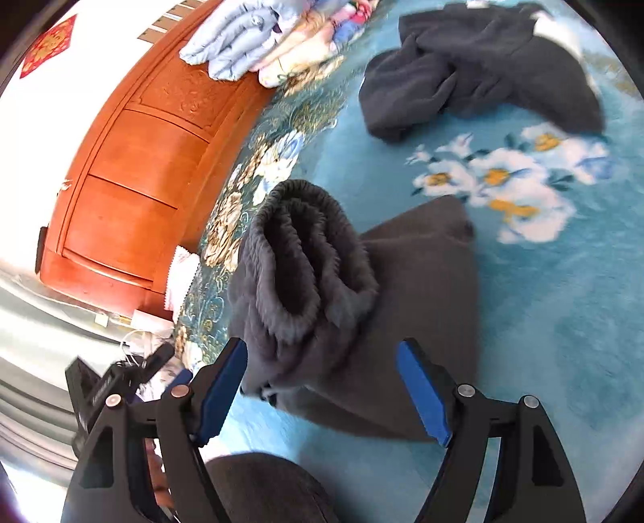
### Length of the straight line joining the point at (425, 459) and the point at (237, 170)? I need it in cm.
82.6 cm

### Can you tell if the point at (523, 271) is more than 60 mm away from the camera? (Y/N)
Y

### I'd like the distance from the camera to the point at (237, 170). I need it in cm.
71.1 cm

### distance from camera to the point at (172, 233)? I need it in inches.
28.2 in

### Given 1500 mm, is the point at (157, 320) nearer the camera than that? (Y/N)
Y

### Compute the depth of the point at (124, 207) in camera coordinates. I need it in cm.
58.4 cm

